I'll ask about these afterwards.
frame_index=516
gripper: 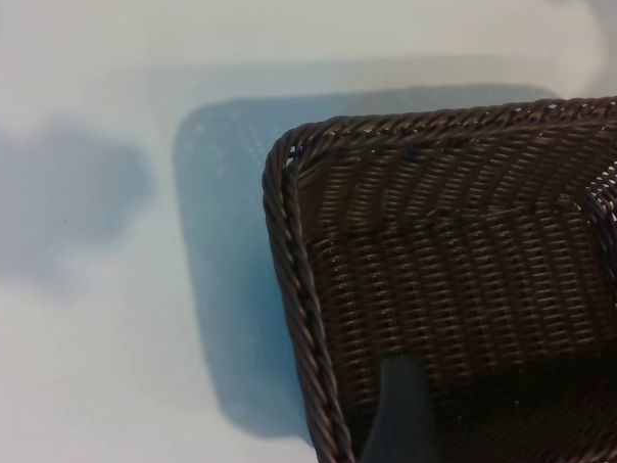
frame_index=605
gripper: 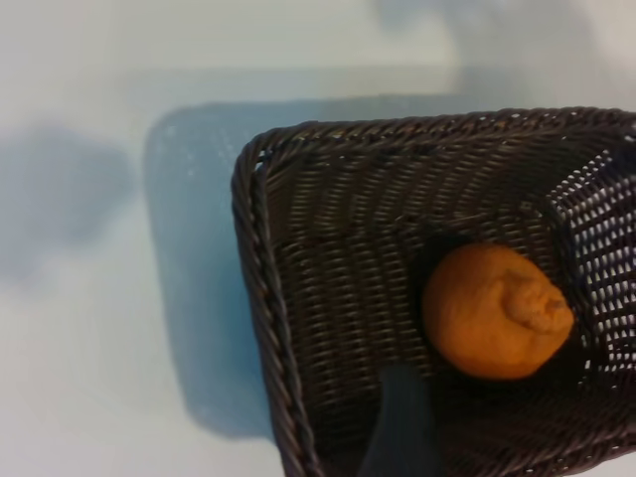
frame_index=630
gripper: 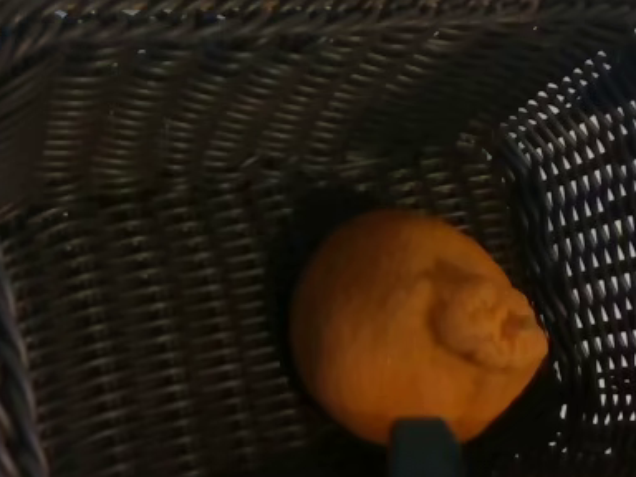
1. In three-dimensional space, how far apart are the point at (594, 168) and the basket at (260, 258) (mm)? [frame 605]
219 millimeters
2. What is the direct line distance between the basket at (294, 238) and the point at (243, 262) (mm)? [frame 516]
59 millimeters
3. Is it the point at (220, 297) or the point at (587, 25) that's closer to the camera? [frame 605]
The point at (220, 297)
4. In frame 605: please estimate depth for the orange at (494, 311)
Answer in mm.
257 millimeters
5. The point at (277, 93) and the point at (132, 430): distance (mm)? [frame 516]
180 millimeters
